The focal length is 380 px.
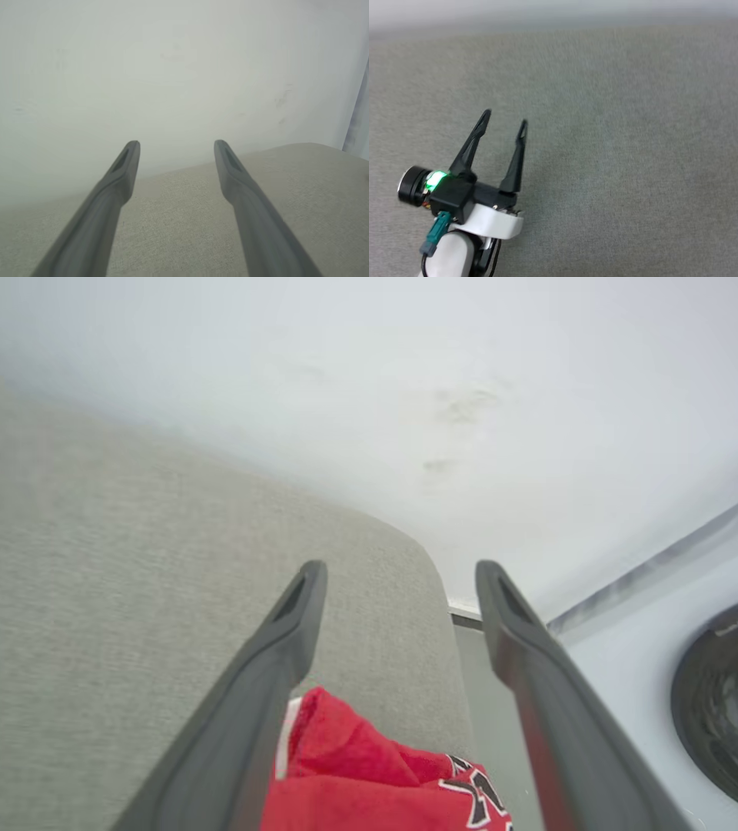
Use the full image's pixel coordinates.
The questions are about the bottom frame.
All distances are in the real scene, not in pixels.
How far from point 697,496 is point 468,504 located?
0.41 metres

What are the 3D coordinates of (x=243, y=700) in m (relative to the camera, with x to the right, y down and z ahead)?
(-0.022, 0.026, 0.069)

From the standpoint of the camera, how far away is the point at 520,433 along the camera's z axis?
20.43 inches

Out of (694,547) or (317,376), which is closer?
(317,376)

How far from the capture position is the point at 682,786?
2.144ft

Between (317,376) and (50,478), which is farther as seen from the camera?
(317,376)

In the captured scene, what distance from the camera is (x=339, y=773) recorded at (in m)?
0.23

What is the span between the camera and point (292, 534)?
0.34m

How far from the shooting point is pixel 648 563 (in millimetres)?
745

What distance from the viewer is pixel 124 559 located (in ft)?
0.84

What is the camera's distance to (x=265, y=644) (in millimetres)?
79

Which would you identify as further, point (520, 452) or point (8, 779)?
point (520, 452)

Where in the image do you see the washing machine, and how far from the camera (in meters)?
[645, 623], 0.733 meters

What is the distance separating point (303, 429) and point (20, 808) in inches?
17.49

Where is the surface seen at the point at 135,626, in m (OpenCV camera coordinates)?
(-0.141, 0.044, 0.235)

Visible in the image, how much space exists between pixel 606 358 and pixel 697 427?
0.21 meters

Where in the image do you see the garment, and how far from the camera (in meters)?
(366, 777), 0.233 meters

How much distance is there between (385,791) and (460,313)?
45.4 centimetres

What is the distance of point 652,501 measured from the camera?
0.62m
